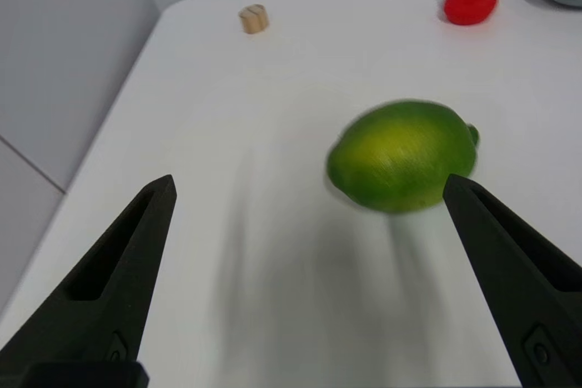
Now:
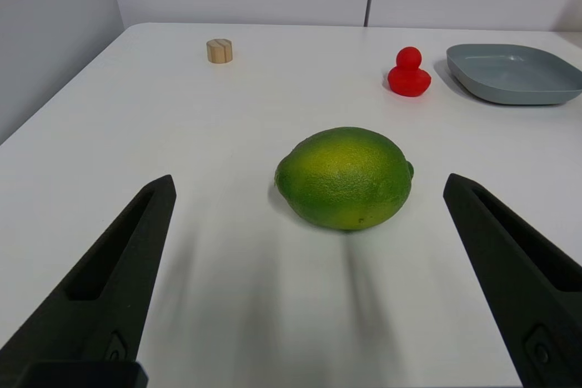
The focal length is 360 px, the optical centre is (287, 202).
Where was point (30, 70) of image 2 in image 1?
[86, 87]
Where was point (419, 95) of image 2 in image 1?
[483, 20]
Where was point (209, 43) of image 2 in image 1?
[241, 13]
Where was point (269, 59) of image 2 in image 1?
[305, 13]
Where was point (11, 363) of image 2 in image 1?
on the gripper
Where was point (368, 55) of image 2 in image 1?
out of view
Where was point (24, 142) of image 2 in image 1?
[96, 160]
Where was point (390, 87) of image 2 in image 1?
[446, 18]
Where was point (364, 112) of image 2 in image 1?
[417, 58]
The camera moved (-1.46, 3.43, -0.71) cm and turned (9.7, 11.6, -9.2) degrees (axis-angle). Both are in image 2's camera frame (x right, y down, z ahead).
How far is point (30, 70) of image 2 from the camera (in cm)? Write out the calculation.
Same point in image 1: (86, 87)
Lens distortion: small
Corrected for the turn = (86, 87) rotated by (-9.7, -11.6, 9.2) degrees = (10, 101)
Disparity in y = 101 - 70 = 31 px
Pixels from centre = 101 - 202 = -101 px
Depth = (focal length * move down - pixels from centre * move ahead) / disparity = (360 * 3.43 - (-101) * (-0.71)) / 31 = (1234.8 - 71.71) / 31 = 1163.09 / 31 = 37.5 cm
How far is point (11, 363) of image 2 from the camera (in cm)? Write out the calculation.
Same point in image 1: it moves with the camera, so can't triangulate
Depth by eye: about 6.0 cm
